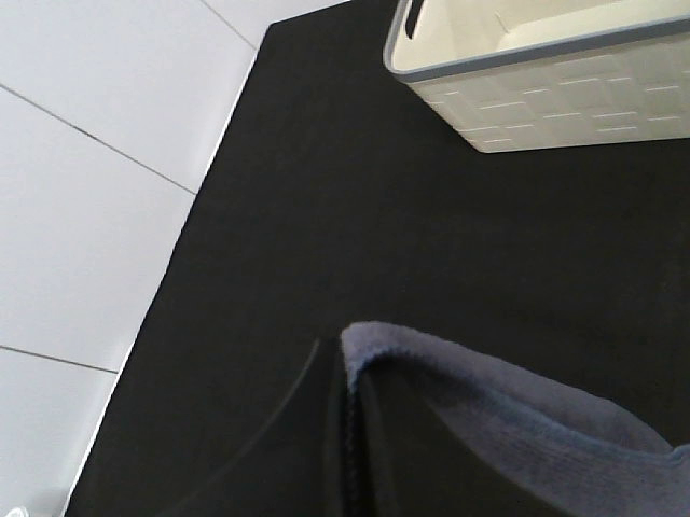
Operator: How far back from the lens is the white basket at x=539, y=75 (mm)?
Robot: approximately 537mm
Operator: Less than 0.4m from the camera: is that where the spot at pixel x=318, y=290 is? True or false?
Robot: false
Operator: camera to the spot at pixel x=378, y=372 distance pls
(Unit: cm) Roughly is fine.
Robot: approximately 10cm
